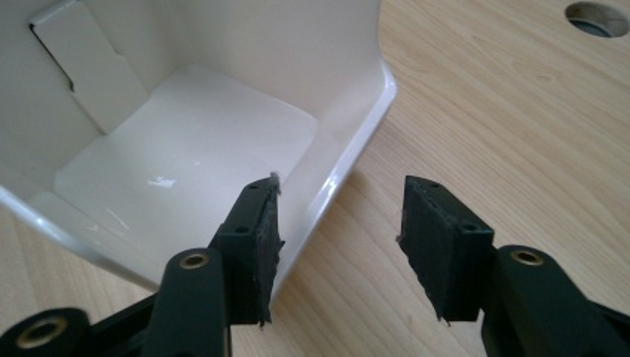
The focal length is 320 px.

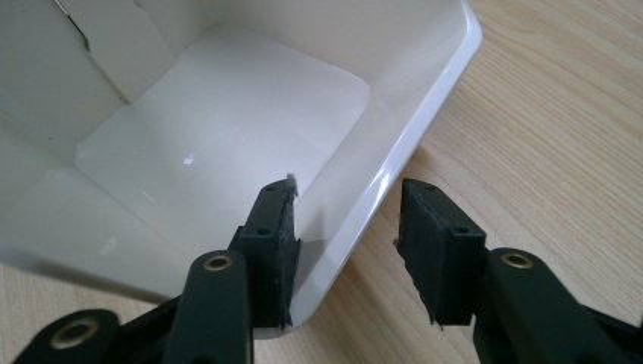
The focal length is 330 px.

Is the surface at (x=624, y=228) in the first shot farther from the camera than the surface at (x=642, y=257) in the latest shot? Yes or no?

yes

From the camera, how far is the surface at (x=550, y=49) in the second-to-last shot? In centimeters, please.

25

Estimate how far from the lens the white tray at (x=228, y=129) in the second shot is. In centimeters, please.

18

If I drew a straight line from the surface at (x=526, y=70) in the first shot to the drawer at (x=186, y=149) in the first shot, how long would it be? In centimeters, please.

25

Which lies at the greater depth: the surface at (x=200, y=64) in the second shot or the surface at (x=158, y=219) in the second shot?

surface at (x=200, y=64) in the second shot

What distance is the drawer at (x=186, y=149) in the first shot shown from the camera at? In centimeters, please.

20

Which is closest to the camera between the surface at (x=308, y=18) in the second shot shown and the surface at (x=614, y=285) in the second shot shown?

surface at (x=614, y=285) in the second shot shown

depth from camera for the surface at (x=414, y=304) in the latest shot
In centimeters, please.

13

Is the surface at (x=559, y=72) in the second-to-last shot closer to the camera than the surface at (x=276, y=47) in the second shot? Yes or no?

no

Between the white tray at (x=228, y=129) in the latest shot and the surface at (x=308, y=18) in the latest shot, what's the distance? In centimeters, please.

7

